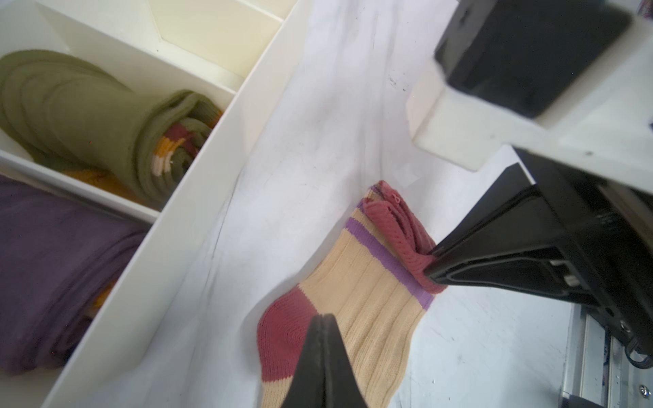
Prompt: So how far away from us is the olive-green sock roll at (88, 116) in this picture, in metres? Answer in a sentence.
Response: The olive-green sock roll at (88, 116) sits 0.107 metres from the camera.

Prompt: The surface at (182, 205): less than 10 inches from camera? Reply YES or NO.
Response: YES

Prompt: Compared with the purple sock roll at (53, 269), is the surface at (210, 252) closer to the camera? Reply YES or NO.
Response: NO

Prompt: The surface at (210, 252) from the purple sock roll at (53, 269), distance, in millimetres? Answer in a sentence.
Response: The surface at (210, 252) and the purple sock roll at (53, 269) are 73 millimetres apart.

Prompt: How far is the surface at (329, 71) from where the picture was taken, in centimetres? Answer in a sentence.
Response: The camera is separated from the surface at (329, 71) by 25.1 centimetres.

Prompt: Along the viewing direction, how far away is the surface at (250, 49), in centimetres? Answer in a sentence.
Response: The distance from the camera to the surface at (250, 49) is 18.5 centimetres.

